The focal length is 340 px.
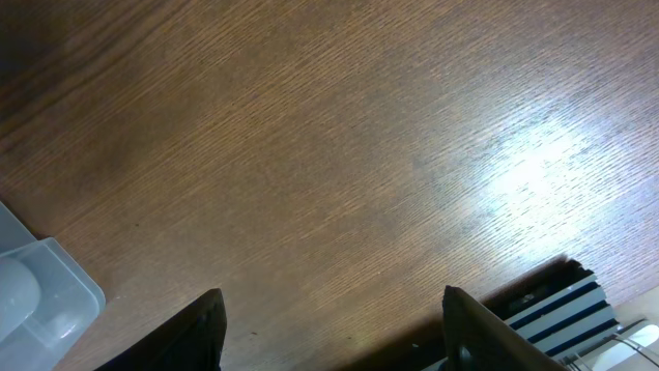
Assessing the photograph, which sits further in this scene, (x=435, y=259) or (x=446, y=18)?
(x=435, y=259)

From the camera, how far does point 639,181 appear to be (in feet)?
0.836

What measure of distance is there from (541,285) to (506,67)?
0.175m

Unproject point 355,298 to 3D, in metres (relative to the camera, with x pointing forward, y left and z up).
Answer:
(0.277, -0.022, -0.093)

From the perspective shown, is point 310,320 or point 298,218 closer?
point 298,218

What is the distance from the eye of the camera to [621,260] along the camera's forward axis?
0.271 m

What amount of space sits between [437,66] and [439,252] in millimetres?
140

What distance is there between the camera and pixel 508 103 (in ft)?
0.786

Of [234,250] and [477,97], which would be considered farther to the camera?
[234,250]

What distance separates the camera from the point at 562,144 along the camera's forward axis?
0.811 feet

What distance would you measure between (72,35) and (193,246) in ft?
0.557

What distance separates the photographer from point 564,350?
27.1cm

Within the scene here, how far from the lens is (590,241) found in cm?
26.7

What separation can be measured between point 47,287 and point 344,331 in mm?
241

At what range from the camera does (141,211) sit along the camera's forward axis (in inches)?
10.12

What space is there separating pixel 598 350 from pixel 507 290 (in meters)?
0.085

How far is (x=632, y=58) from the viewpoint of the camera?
9.17 inches

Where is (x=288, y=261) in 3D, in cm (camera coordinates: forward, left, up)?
(26.8, 3.3, -6.1)

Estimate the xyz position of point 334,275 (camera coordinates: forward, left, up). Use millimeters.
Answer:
(271, -4, -72)

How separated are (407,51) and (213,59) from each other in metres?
0.134

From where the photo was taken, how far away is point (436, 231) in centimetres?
26.3
